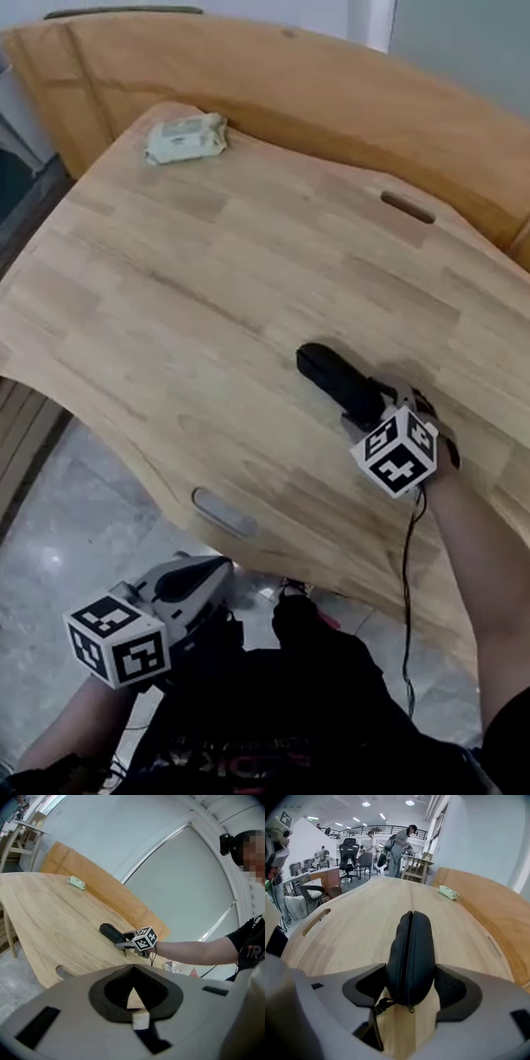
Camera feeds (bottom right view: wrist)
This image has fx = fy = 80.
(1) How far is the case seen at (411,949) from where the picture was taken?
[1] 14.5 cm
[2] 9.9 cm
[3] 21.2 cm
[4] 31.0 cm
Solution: 2
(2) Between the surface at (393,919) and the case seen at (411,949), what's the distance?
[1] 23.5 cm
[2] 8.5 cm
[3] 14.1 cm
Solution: 3
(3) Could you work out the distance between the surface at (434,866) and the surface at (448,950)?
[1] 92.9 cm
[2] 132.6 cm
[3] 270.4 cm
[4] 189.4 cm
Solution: 4
